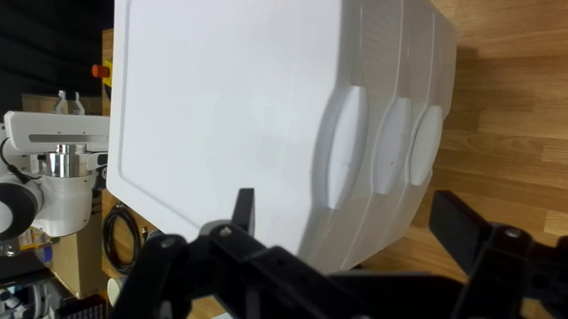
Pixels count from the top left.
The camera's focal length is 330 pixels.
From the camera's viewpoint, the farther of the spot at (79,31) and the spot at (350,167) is the spot at (79,31).
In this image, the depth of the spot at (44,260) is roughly 1.5 m.
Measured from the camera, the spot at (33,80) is 1.5 m away.
